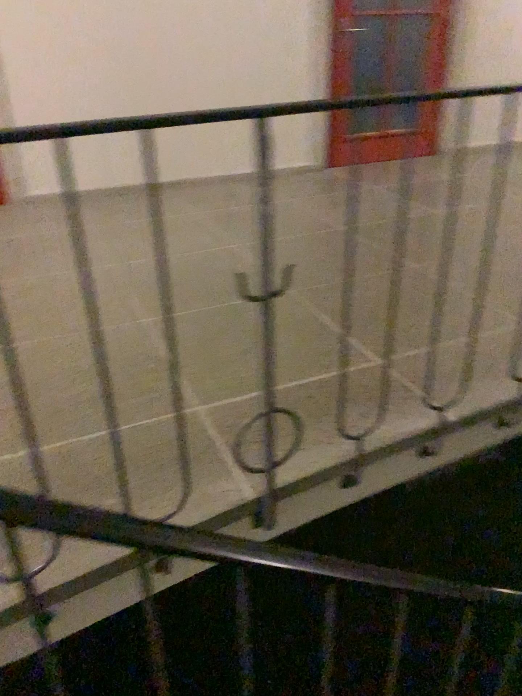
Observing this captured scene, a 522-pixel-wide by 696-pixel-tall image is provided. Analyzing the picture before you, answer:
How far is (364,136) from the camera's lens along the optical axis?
4551 millimetres

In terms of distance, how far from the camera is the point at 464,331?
85.8 inches

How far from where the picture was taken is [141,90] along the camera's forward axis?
150 inches

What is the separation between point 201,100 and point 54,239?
1430 millimetres

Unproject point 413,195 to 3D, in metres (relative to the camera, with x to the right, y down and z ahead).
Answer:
(1.02, -0.97, 3.85)

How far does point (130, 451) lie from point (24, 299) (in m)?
1.38

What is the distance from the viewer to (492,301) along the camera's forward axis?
2.41 meters

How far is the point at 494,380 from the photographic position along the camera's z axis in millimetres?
1882

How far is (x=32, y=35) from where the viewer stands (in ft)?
11.6

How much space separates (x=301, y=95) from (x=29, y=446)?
3.33 metres

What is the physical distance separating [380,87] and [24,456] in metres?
3.80

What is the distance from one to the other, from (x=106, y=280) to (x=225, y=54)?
215cm

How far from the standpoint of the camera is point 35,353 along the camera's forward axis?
2176 millimetres

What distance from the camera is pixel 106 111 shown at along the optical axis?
3779 mm

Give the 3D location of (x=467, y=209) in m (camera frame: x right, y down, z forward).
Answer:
(1.28, -0.81, 3.55)

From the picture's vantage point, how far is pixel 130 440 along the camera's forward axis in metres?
1.63

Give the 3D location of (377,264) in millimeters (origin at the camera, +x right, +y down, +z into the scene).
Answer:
(584, -380, 2852)

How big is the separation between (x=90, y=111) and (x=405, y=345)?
9.20 ft
